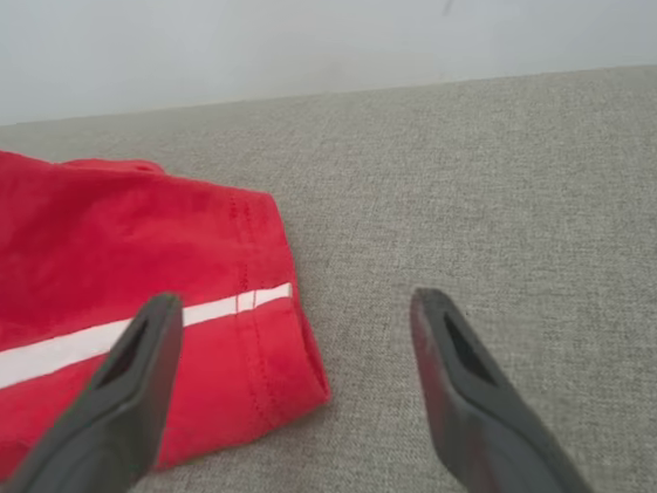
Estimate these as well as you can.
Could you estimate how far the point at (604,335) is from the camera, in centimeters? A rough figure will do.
~16 cm

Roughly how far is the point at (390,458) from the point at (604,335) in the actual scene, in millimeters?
~70 mm

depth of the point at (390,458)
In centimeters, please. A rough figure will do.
~15 cm

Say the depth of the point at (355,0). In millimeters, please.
~463 mm

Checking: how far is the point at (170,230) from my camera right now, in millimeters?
~197 mm

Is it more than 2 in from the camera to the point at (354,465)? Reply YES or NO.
YES

